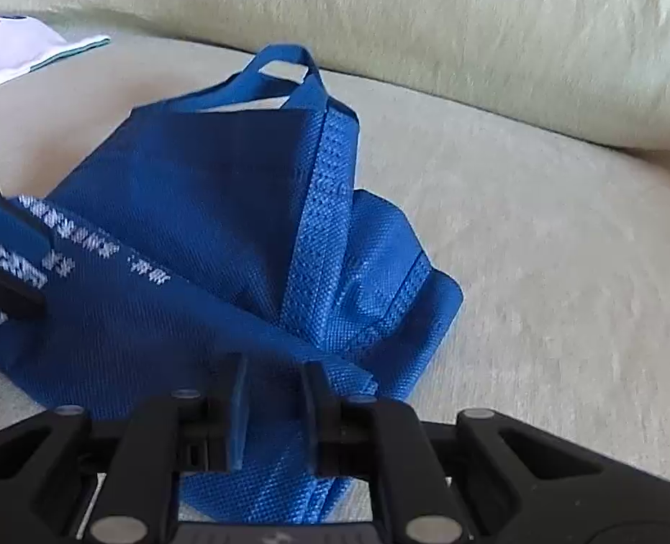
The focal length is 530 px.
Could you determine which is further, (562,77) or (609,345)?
(562,77)

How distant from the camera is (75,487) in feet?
0.235

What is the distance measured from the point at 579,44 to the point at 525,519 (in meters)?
0.479

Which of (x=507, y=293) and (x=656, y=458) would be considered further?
(x=507, y=293)

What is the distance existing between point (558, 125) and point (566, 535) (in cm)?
49.9

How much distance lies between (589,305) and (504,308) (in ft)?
0.231

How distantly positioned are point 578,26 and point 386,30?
0.600ft

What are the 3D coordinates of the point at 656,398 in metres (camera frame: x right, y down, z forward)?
(0.197, 0.077, 0.277)

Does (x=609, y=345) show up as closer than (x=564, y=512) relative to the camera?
No

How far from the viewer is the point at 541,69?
17.59 inches

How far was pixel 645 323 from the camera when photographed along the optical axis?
0.329m

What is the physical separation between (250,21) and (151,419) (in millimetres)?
515

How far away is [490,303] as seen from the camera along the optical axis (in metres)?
0.322

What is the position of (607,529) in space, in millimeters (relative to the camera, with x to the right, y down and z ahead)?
(34, 31, 54)

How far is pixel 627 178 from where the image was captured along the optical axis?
50.2 centimetres

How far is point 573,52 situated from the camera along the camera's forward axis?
429 mm

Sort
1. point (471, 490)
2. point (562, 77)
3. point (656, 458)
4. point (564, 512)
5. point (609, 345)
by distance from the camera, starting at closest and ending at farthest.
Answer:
point (564, 512)
point (471, 490)
point (656, 458)
point (609, 345)
point (562, 77)

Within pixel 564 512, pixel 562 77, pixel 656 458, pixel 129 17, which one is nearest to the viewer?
pixel 564 512

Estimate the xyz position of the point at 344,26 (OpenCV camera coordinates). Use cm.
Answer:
(1.3, -23.6, 48.1)

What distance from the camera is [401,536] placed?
5.7 cm

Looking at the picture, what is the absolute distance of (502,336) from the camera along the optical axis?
30.0cm

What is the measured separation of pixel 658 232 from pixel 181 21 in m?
0.543

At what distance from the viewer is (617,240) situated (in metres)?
0.406
